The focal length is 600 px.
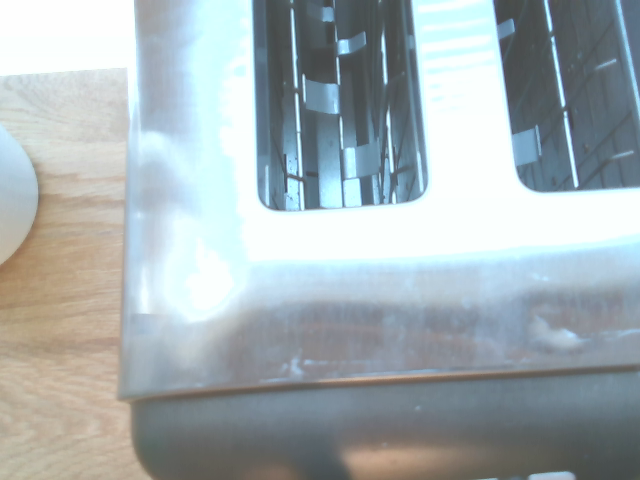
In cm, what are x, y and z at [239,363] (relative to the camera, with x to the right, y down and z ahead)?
(-1.7, 2.6, 12.3)

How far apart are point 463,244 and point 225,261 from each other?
0.050 meters

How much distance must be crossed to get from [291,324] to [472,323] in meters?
0.037

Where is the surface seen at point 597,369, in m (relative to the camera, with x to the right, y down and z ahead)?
(0.054, 0.027, 0.121)

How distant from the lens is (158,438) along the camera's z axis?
126 millimetres

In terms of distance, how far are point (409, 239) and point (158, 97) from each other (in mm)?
65

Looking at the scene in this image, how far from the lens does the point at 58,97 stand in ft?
0.966

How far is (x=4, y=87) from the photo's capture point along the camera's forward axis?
29.6 centimetres

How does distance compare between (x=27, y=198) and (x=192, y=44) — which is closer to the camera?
(x=192, y=44)

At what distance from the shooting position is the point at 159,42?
14.1 centimetres

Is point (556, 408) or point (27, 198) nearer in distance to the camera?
point (556, 408)

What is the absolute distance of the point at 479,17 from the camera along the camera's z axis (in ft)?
0.453

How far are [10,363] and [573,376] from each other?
0.237 m

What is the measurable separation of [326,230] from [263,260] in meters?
0.015

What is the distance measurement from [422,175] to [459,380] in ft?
0.143

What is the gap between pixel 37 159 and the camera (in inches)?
11.34

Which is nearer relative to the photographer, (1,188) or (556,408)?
(556,408)

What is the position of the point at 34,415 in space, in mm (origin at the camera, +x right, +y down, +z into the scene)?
(-122, 77, 261)

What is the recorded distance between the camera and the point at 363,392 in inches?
4.79

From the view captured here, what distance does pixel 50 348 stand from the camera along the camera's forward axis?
26.8 cm

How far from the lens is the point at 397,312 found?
12.3cm
